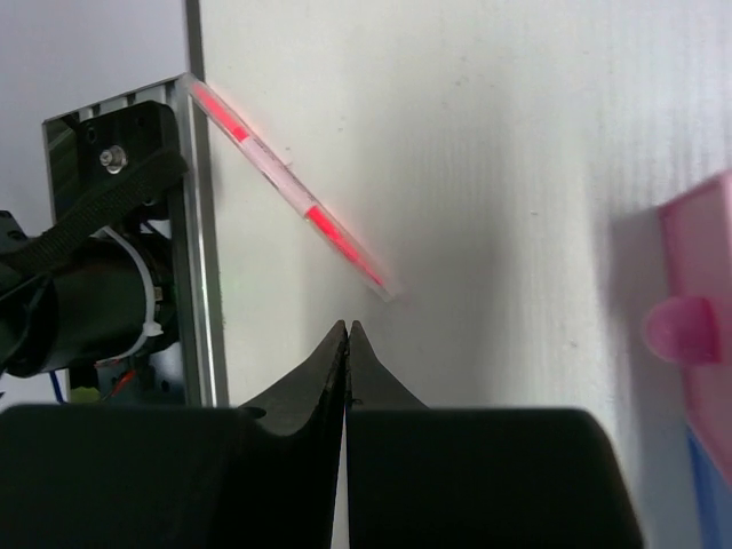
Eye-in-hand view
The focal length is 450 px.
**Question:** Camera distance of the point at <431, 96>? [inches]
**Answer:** 7.0 in.

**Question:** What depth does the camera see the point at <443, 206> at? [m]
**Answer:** 0.178 m.

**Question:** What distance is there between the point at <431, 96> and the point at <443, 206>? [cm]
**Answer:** 4.4 cm.

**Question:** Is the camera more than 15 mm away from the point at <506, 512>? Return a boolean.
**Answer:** True

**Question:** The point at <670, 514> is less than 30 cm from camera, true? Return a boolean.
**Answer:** True

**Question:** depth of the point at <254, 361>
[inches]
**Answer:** 8.8 in.

